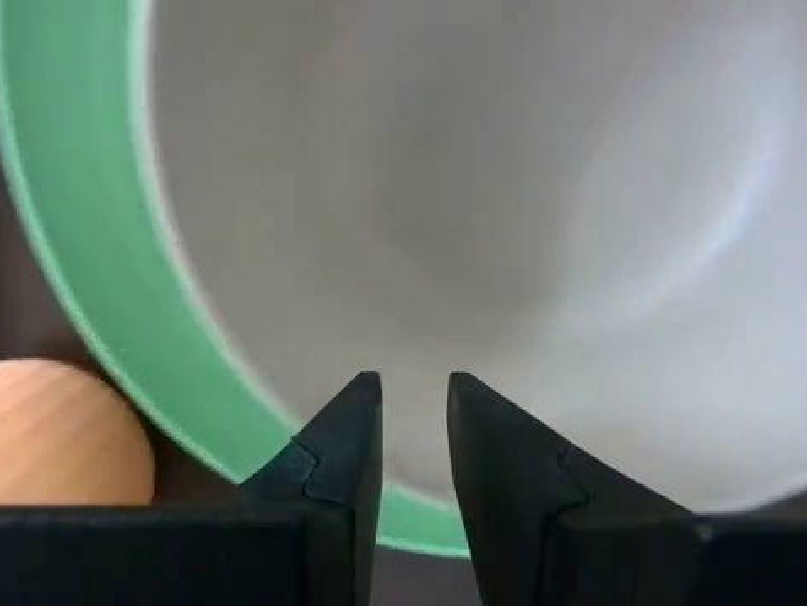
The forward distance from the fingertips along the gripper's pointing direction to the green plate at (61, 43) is 0.06 m.
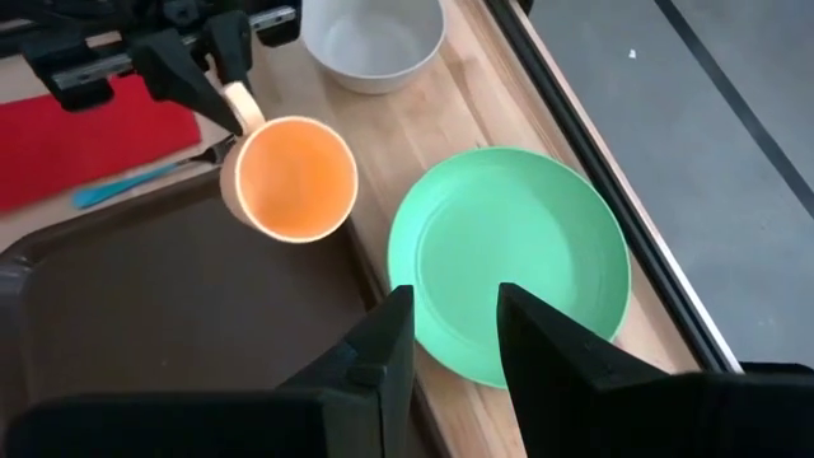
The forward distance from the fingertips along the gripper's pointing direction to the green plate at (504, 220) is 0.35 m.
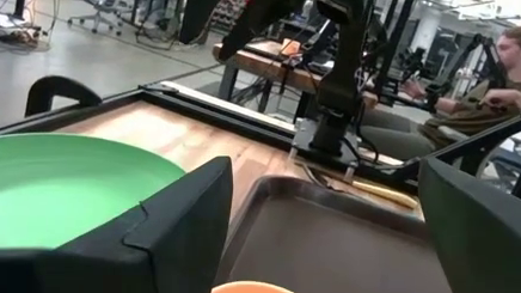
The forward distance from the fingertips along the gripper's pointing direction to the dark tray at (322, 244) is 0.29 m.
